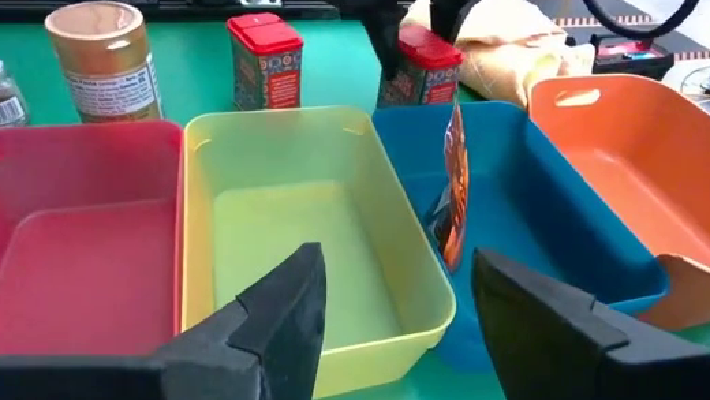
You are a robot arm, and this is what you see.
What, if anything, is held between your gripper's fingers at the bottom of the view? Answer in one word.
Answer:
Nothing
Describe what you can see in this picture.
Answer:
Red, yellow, blue and orange plastic bins sit in a row on a green surface, with a shiny orange packet at the blue bin, two red-lidded containers and a brownish jar behind them, and dark gripper fingers in the foreground.
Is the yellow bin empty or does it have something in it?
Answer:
It's empty
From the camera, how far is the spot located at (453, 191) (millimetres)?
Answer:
Approx. 231 millimeters
